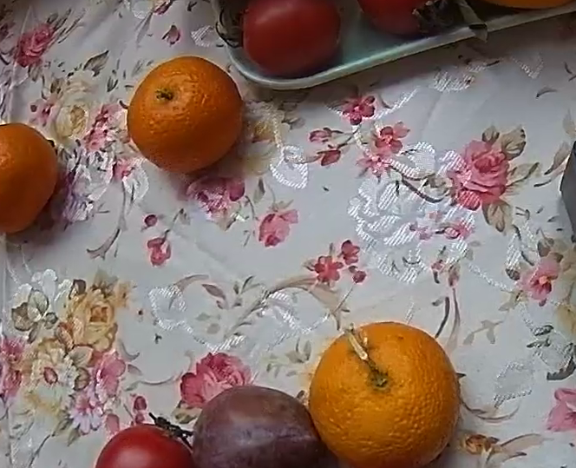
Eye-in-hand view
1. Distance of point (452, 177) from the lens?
0.207 m
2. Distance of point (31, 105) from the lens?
0.269 m
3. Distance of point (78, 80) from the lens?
0.260 m
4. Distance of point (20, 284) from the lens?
0.244 m
